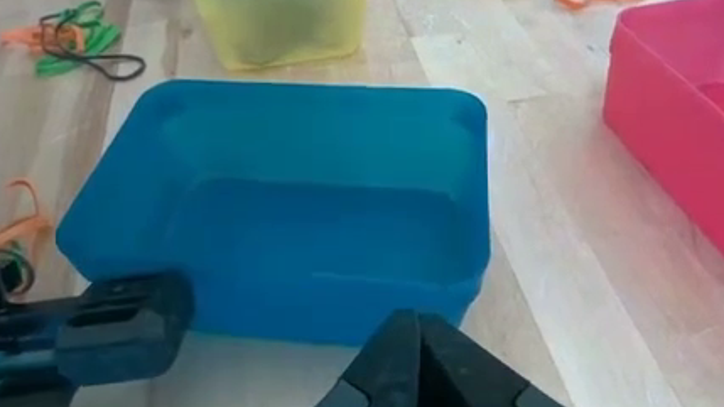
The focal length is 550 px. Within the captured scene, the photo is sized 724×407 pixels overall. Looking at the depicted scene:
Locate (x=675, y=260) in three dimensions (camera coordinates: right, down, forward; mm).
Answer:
(170, 31, 292)

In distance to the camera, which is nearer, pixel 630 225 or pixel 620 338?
pixel 620 338

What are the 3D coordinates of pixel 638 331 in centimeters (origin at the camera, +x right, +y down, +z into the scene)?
(13.6, 6.3, 26.4)

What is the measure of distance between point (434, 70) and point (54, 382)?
0.329m

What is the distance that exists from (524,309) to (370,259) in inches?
3.37

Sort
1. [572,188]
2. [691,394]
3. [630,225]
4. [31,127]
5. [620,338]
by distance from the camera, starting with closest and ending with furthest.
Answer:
[691,394], [620,338], [630,225], [572,188], [31,127]

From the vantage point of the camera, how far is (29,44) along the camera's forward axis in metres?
0.471

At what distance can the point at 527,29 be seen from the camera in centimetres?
45.7

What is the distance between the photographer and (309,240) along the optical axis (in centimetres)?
31.4

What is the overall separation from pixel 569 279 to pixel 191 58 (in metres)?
0.337

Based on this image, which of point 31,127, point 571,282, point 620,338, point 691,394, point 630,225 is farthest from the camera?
point 31,127

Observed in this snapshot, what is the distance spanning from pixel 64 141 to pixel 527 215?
315 mm

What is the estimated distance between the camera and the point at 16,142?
387mm

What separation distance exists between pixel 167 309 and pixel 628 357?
0.209 meters

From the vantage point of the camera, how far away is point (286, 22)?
1.345ft

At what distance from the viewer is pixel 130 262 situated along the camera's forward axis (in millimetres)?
224

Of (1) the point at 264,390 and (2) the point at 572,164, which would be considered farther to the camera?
(2) the point at 572,164

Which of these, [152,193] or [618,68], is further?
[618,68]

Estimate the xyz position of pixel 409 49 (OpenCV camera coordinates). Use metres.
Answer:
(0.038, -0.122, 0.446)

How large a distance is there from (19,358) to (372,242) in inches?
7.02

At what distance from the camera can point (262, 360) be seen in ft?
0.862

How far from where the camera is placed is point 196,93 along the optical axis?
1.023ft

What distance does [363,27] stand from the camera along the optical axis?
0.470m
